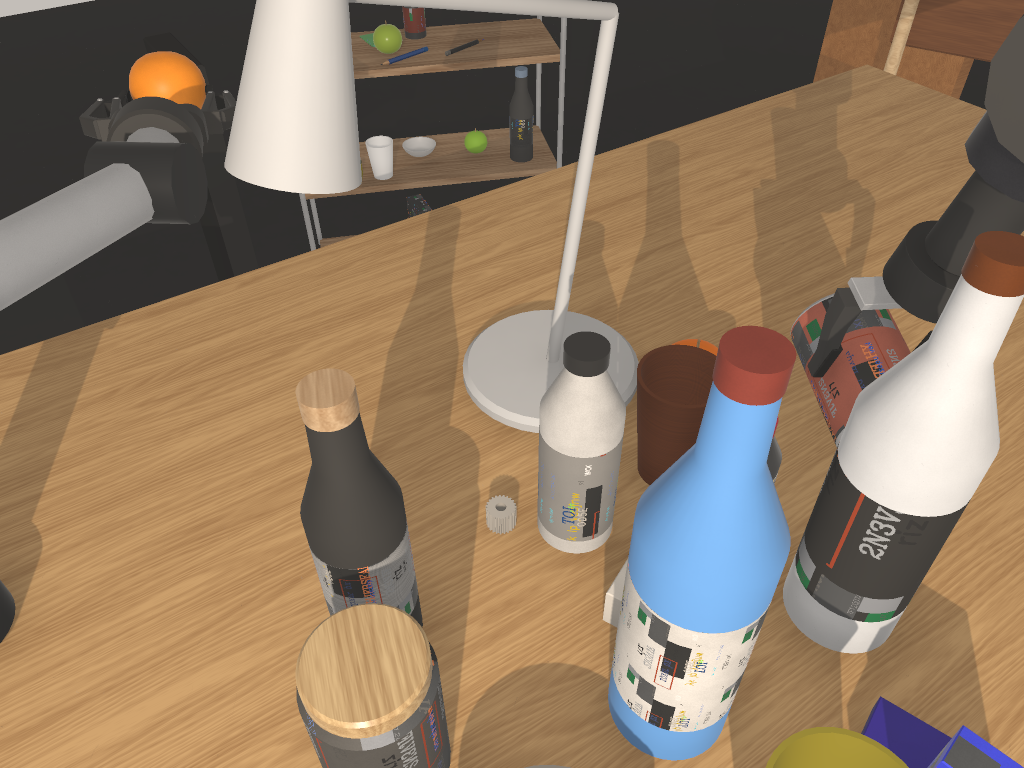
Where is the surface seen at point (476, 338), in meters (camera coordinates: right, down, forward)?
(-0.034, -0.044, 0.774)

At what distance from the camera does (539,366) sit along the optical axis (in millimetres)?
741

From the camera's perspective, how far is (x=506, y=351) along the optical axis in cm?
75.7

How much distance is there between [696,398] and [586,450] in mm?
154

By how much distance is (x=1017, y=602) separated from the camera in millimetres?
574

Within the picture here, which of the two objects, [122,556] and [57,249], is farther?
[122,556]

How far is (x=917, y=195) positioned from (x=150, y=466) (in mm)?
926

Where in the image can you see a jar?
(372, 691)

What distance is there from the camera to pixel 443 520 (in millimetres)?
633

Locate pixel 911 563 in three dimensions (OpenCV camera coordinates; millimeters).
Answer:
(238, 107, 475)

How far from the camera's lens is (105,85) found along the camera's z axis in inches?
126.92

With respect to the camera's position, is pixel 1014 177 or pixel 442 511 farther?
pixel 442 511

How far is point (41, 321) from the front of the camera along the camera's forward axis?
2087 mm

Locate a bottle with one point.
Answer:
(352, 504)

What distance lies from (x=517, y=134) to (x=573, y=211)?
4.732ft

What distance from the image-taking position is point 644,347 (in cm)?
78.7

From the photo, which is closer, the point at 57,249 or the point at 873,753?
the point at 873,753

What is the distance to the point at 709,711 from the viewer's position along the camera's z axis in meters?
0.45

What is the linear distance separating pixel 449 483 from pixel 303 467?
12.6cm
